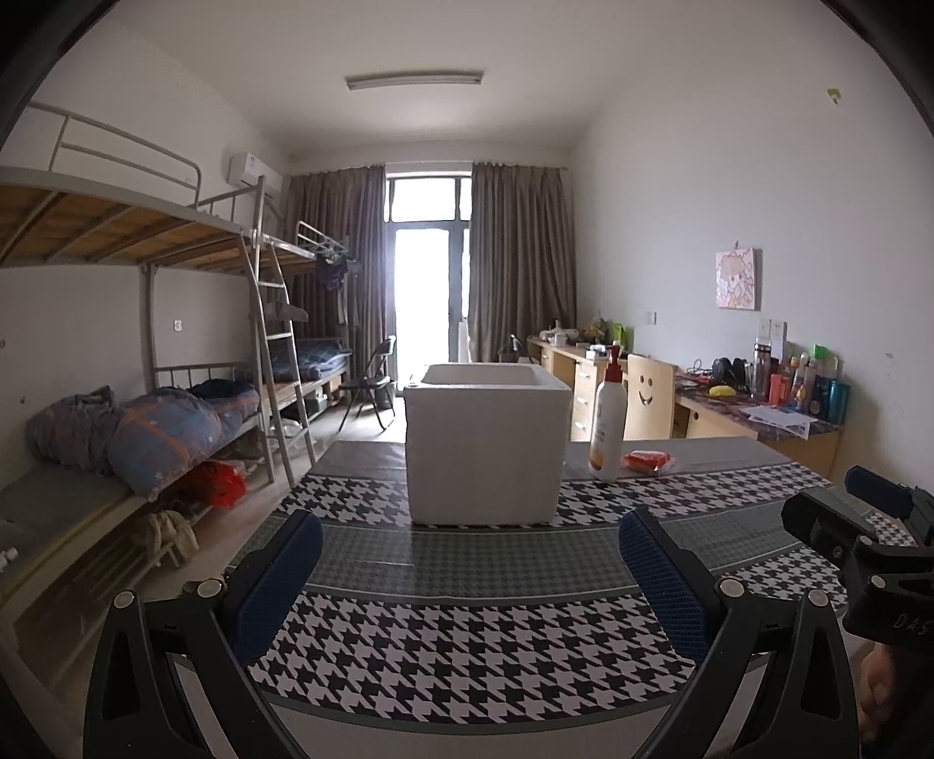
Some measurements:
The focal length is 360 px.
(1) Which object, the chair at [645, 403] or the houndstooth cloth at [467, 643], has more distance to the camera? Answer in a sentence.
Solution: Ranking the chair at [645, 403] and the houndstooth cloth at [467, 643] by depth, the farther comes out as the chair.
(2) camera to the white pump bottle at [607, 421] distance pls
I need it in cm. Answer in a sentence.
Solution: The white pump bottle at [607, 421] appears at a camera distance of 48.4 cm.
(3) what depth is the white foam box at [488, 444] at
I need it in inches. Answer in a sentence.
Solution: The camera is separated from the white foam box at [488, 444] by 14.5 in.
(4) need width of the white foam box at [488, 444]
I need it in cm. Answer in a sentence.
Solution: For the white foam box at [488, 444], the width is 16.9 cm.
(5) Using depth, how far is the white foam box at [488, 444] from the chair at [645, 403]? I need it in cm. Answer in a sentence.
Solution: The direct distance between the white foam box at [488, 444] and the chair at [645, 403] works out to 116.1 cm.
